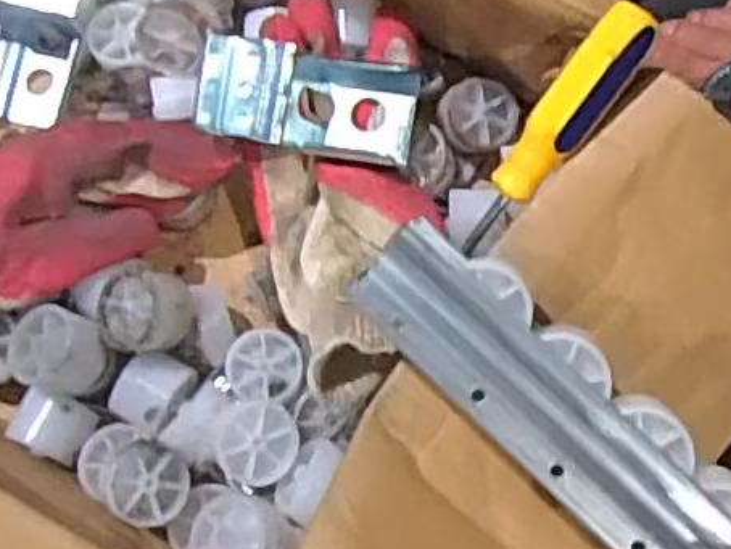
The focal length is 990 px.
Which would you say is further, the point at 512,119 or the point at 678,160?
the point at 512,119

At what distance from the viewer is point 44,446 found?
1.463ft

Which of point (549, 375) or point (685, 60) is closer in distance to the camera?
point (549, 375)

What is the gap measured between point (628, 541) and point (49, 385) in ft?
0.819

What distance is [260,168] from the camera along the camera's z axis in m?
0.461

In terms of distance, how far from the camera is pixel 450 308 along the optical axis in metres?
0.339

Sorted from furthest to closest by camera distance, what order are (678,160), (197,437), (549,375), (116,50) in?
(116,50)
(197,437)
(678,160)
(549,375)

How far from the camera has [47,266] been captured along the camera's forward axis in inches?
17.42

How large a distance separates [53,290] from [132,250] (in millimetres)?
38

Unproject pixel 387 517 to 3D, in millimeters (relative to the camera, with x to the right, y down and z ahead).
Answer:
(8, 89, 370)

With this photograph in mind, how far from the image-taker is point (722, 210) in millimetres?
386

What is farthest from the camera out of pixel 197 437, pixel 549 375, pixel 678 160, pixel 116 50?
pixel 116 50

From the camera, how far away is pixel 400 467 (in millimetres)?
379

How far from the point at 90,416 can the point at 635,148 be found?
264 millimetres

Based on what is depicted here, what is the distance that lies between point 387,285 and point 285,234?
129 millimetres

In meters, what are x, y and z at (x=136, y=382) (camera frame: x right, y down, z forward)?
(-0.103, 0.048, 0.453)

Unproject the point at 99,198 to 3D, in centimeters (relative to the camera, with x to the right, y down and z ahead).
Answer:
(-12.0, -3.4, 45.1)

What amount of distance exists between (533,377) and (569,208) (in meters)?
0.079

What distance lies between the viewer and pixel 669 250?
15.34 inches

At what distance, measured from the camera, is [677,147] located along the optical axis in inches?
14.90

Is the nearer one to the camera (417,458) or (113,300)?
(417,458)

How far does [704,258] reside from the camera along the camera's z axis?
15.40 inches

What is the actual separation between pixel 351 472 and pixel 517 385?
0.248 ft
